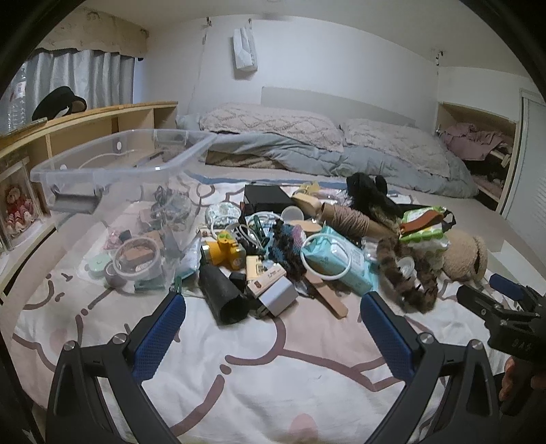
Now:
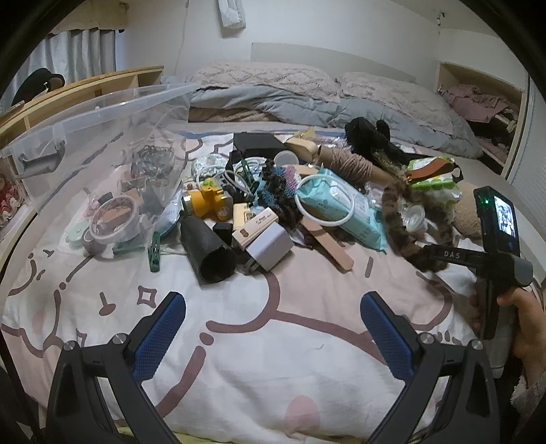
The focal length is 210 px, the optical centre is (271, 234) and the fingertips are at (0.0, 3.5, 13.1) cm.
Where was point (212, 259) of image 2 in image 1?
[229, 305]
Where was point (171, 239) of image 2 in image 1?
[189, 282]
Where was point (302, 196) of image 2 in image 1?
[306, 254]
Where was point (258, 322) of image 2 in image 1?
[267, 357]
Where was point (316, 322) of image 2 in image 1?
[315, 358]
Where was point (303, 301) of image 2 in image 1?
[304, 341]
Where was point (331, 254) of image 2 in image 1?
[329, 303]
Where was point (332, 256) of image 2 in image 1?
[330, 305]
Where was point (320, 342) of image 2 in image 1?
[319, 373]
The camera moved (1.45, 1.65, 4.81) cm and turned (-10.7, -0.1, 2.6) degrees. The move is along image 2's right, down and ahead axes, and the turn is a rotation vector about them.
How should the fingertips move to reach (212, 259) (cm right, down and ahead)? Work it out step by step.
Same point in image 1: (229, 305)
Lens distortion: small
With the camera's turn undone = (229, 305) rotated by (10.7, 0.1, -2.6) degrees = (233, 265)
Parallax in x = 233 - 212 = 21 px
Pixels from centre = 233 - 271 = -38 px
Depth = (focal length * move right - pixels from centre * move ahead) / parallax = (210 * 1.45 - (-38) * 4.81) / 21 = (304.5 - (-182.78)) / 21 = 487.28 / 21 = 23.2 cm
Right of the camera: about -6.7 cm
Down from the camera: about 2.9 cm
Offset = (right, down, depth) - fingertips = (-6.7, 2.9, 23.2) - (0.0, 3.5, 13.1) = (-6.7, -0.6, 10.1) cm
Would closing now pinch that exact spot? no
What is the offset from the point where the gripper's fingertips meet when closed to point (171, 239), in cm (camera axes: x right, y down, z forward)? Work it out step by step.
Same point in image 1: (189, 282)
Lens distortion: too large to triangulate
Depth: about 26.7 cm
Right of the camera: about -13.8 cm
Down from the camera: about 0.7 cm
Offset = (right, down, depth) - fingertips = (-13.8, 0.7, 26.7) - (0.0, 3.5, 13.1) = (-13.8, -2.8, 13.6) cm
Would closing now pinch that exact spot? no
